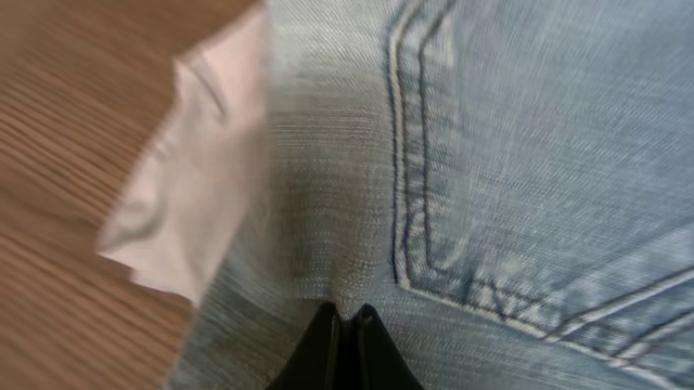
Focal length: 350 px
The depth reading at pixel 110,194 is 18.4 cm.
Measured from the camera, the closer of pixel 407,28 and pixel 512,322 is pixel 512,322.
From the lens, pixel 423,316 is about 15.6 cm away.
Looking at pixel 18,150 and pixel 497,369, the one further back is pixel 18,150.
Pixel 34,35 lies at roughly 20.9 cm from the camera.
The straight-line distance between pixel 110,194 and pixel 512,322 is 20.9 cm.
